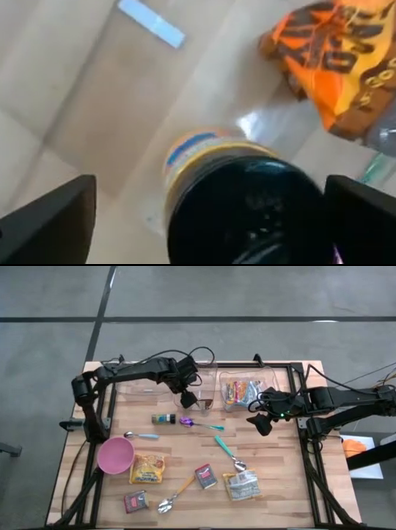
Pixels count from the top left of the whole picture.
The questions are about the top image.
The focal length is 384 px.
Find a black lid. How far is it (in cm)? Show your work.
Position in the image: (244, 225)
Opposite edges: (168, 239), (330, 239)
Size in the image = 330 − 168 = 162 px
Physical size ≈ 4.2 cm
Distance from the camera = focal length × physical size ÷ size in the image = 384 × 4.2 ÷ 162 = 10.0 cm
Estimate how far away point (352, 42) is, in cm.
13.8
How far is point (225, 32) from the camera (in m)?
0.212
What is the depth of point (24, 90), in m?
0.204
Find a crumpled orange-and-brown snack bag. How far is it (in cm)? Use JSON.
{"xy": [378, 23], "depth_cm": 13.1}
